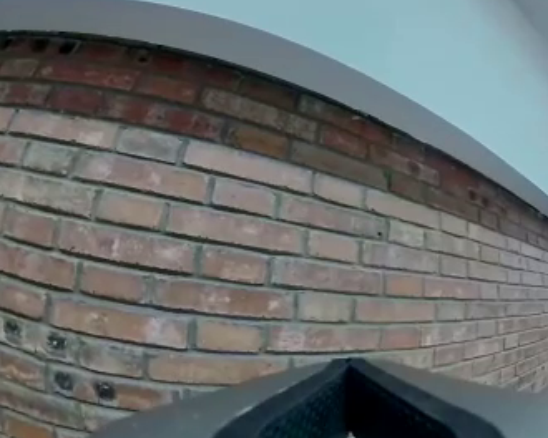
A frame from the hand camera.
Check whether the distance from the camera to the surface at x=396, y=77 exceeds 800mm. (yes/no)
no
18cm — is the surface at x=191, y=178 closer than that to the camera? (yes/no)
no
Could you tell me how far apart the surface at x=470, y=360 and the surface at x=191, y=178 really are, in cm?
81.6
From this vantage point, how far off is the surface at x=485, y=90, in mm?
494
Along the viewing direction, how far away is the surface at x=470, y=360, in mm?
490
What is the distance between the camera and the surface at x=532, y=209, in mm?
687
